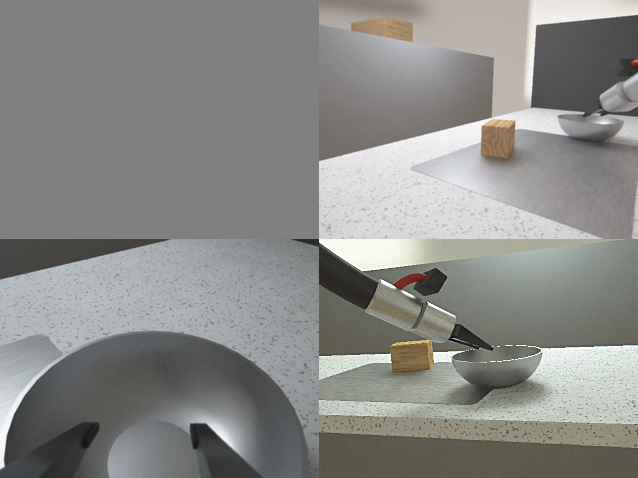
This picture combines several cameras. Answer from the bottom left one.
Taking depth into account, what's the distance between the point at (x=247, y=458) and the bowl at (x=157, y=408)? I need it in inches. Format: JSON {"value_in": 3.1}
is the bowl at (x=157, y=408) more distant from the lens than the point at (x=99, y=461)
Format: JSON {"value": true}
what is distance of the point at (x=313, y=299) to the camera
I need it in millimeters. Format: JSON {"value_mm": 394}
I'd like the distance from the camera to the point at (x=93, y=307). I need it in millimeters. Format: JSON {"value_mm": 353}
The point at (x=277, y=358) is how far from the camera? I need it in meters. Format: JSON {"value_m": 0.283}
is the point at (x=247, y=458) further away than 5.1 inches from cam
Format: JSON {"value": true}
